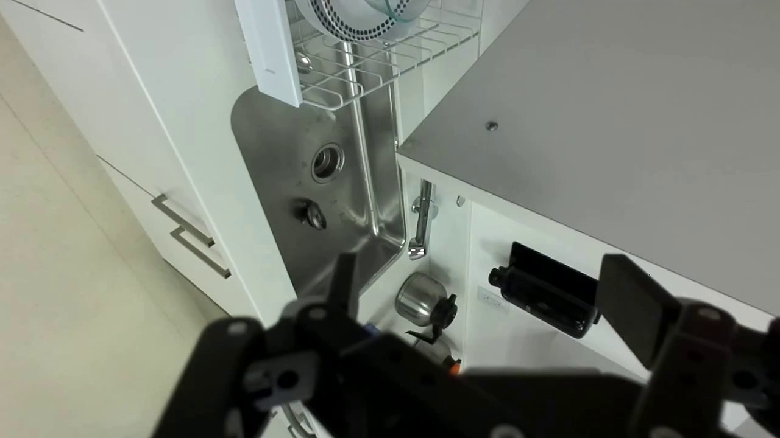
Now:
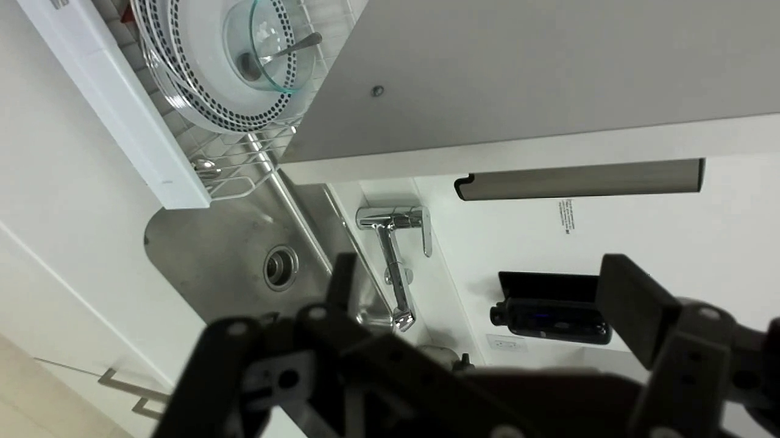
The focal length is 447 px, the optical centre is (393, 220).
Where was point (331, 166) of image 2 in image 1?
[435, 174]
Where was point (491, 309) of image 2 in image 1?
[493, 269]
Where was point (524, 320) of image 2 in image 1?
[517, 290]
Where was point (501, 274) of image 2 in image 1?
[514, 243]
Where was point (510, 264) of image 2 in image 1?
[525, 239]
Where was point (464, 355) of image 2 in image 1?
[452, 295]
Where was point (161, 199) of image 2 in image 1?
[259, 82]
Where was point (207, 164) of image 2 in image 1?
[304, 60]
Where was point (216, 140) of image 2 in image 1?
[317, 38]
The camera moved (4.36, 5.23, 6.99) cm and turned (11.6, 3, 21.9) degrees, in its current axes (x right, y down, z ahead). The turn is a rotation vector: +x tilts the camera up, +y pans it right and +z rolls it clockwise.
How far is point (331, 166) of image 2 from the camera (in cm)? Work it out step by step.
Match in image 1: (435, 174)
Lens distortion: small
Without the rotation = (435, 174) rotated by (-11.6, -3, -21.9) degrees = (409, 255)
Parallax in y = 255 − 166 = 89 px
Pixels from centre = 255 − 220 = 35 px
Depth = (focal length × move down − pixels from centre × move ahead) / parallax = (447 × 5.23 − 35 × 6.99) / 89 = (2337.81 − 244.65) / 89 = 2093.16 / 89 = 23.5 cm
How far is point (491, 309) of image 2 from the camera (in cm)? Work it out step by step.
Match in image 1: (493, 269)
Lens distortion: small
Without the rotation = (493, 269) rotated by (-11.6, -3, -21.9) degrees = (501, 322)
Parallax in y = 322 − 309 = 13 px
Pixels from centre = 322 − 220 = 102 px
Depth = (focal length × move down − pixels from centre × move ahead) / parallax = (447 × 5.23 − 102 × 6.99) / 13 = (2337.81 − 712.98) / 13 = 1624.83 / 13 = 125.0 cm
